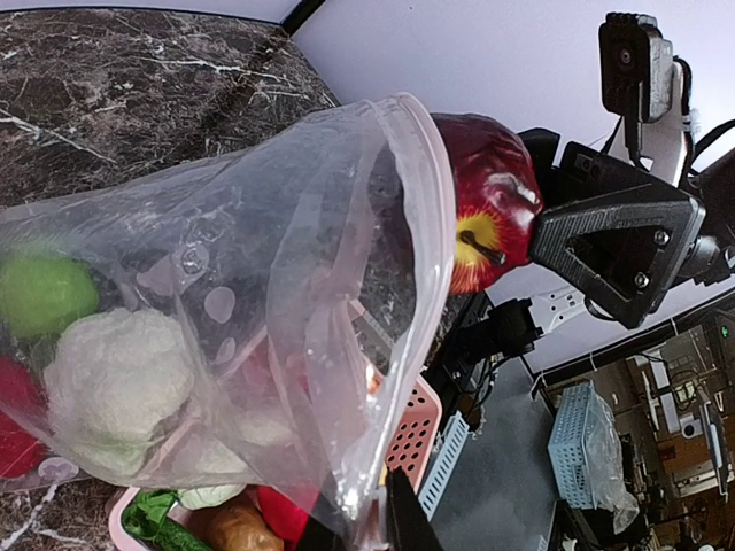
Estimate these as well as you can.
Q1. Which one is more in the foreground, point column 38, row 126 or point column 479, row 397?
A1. It looks like point column 38, row 126 is nearer.

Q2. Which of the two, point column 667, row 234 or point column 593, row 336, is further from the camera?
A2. I think point column 593, row 336.

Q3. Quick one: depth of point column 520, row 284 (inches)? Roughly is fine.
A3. Around 32 in.

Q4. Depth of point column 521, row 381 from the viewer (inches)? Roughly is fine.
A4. Roughly 31 in.

